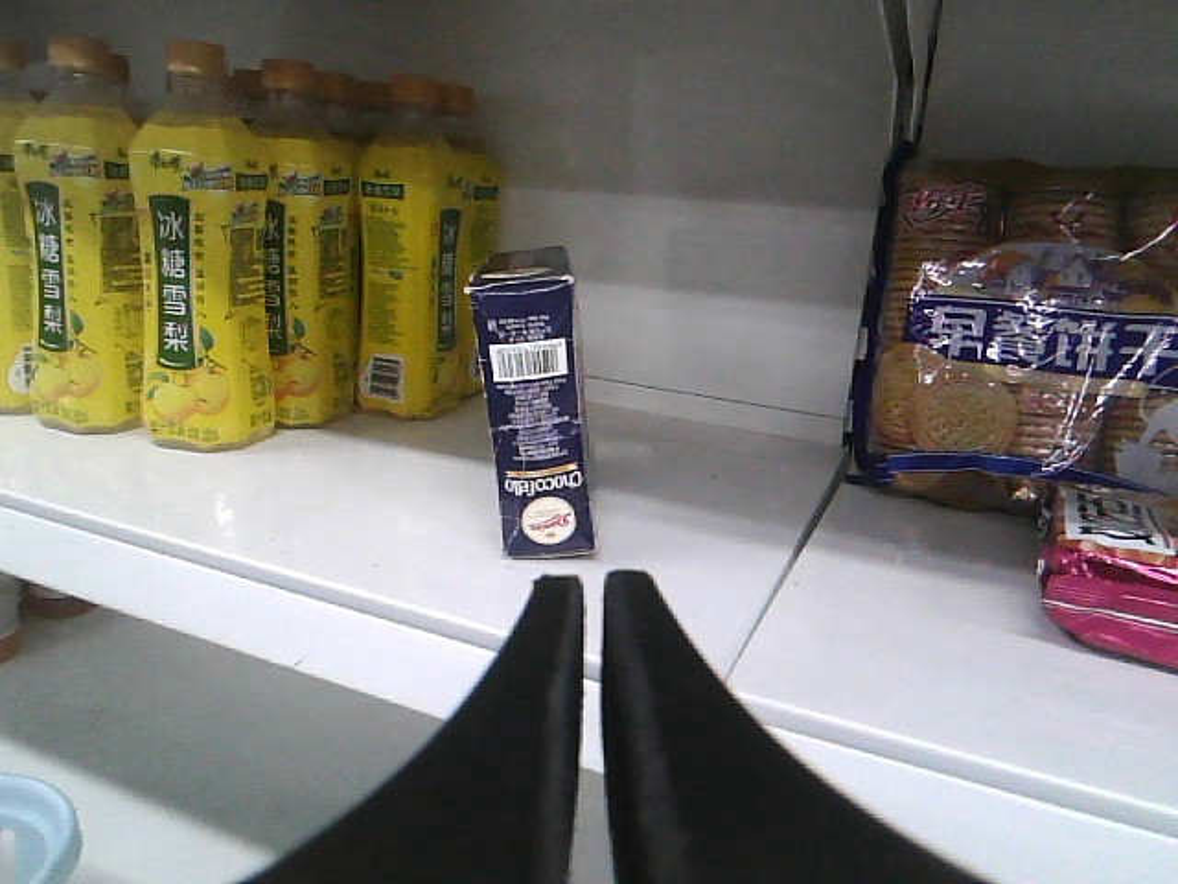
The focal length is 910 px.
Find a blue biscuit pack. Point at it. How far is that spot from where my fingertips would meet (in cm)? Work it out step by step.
Where the fingertips would meet: pixel (589, 644), depth ≈ 12.0 cm
Blue biscuit pack: pixel (521, 293), depth ≈ 36.4 cm
Forward = object depth − fingertip depth = 36.4 − 12.0 = 24.4 cm
Right of the fingertips ≈ -2.7 cm
Down from the fingertips ≈ -8.0 cm
Total distance = √(forward² + right² + down²) = √(24.4² + (-2.7)² + (-8.0)²) = 25.8 cm
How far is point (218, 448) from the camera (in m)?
0.505
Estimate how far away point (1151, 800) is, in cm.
25.1
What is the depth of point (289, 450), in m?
0.521
